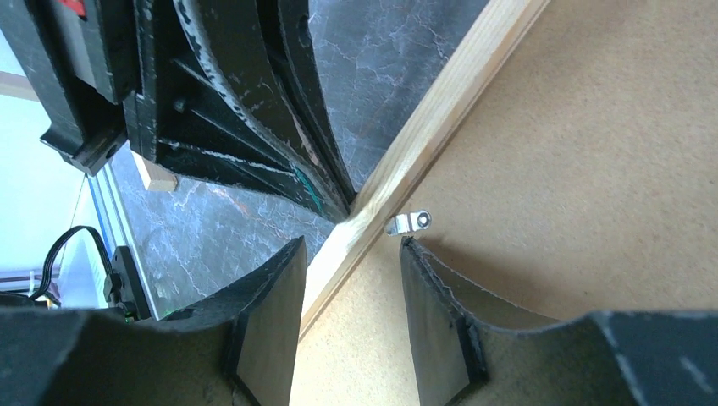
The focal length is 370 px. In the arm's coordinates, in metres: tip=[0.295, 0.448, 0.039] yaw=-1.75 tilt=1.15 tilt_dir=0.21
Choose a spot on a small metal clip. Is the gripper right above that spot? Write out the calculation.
Small metal clip: pixel (410, 222)
Spot straight below the gripper: (379, 245)
Gap right in the picture ≈ 0.016 m
Gap up in the picture ≈ 0.010 m
Picture right, in the arm's axes = (cos(yaw), sin(yaw)) = (cos(-1.75), sin(-1.75)) = (-0.178, -0.984)
Picture up, in the arm's axes = (-sin(yaw), cos(yaw)) = (0.984, -0.178)
Move = gap right × picture right + gap up × picture up = 0.016 × (-0.178, -0.984) + 0.010 × (0.984, -0.178) = (0.007, -0.018) m
New position = tip + move = (0.295, 0.448) + (0.007, -0.018) = (0.302, 0.430) m
Length of the move = √(0.007² + (-0.018)²) = 0.019 m
Lined up (within 0.02 m)? 0.019 < 0.02, so yes
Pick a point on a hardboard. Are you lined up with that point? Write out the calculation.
Hardboard: pixel (566, 190)
Spot straight below the gripper: (379, 245)
Gap right in the picture ≈ 0.075 m
Gap up in the picture ≈ 0.018 m
Picture right, in the arm's axes = (cos(yaw), sin(yaw)) = (cos(-1.75), sin(-1.75)) = (-0.178, -0.984)
Picture up, in the arm's axes = (-sin(yaw), cos(yaw)) = (0.984, -0.178)
Move = gap right × picture right + gap up × picture up = 0.075 × (-0.178, -0.984) + 0.018 × (0.984, -0.178) = (0.004, -0.077) m
New position = tip + move = (0.295, 0.448) + (0.004, -0.077) = (0.299, 0.371) m
Length of the move = √(0.004² + (-0.077)²) = 0.077 m
Lined up (within 0.02 m)? 0.077 ≥ 0.02, so no
